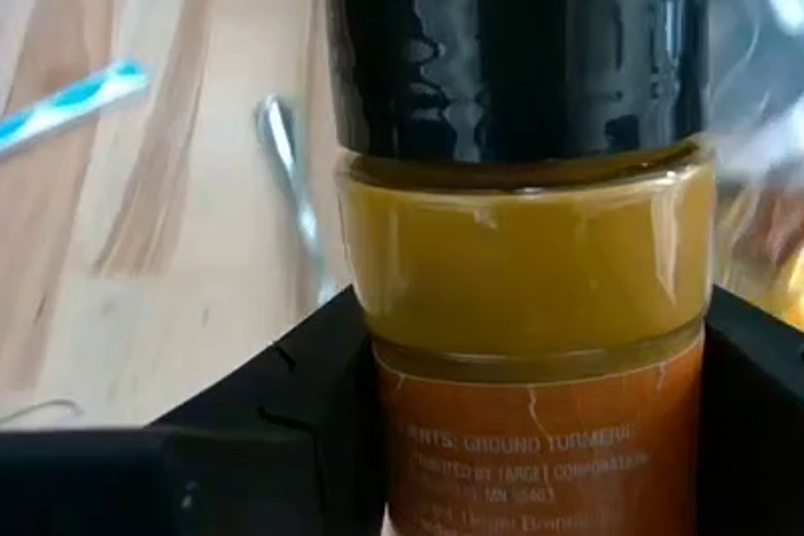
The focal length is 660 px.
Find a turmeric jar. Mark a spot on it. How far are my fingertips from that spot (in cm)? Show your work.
Where the fingertips would meet: pixel (533, 293), depth ≈ 10.9 cm
Turmeric jar: pixel (520, 29), depth ≈ 5.6 cm
Forward = object depth - fingertip depth = 5.6 - 10.9 = -5.3 cm
Right of the fingertips ≈ -0.6 cm
Down from the fingertips ≈ -3.1 cm
Straight-line distance = √(forward² + right² + down²) = √((-5.3)² + (-0.6)² + (-3.1)²) = 6.2 cm
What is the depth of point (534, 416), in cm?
6.3
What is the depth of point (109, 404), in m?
0.26
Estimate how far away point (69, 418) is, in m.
0.25
